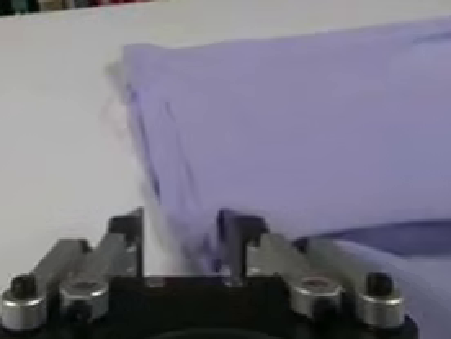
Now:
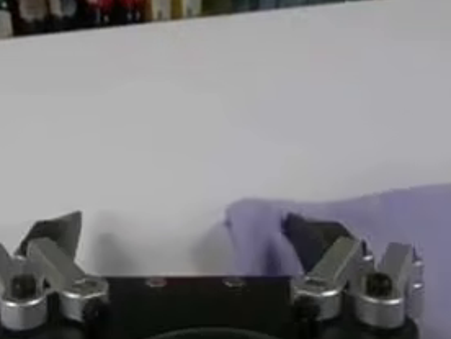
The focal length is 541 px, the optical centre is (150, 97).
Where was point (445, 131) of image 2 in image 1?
[301, 69]
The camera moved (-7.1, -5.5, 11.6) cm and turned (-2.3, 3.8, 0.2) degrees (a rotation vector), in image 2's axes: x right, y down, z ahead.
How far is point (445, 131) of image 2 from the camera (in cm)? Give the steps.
Same point in image 1: (301, 69)
Lens distortion: small
Corrected for the turn = (301, 69) rotated by (2.3, -3.8, -0.2) degrees = (263, 47)
Parallax in x = 263 - 445 = -182 px
Pixels from centre = 263 - 150 = 113 px
Depth = (focal length × move right - pixels from centre × move ahead) / parallax = (541 × (-7.1) - 113 × 11.6) / (-182) = (-3841.1 - 1310.8) / (-182) = -5151.9 / (-182) = 28.3 cm
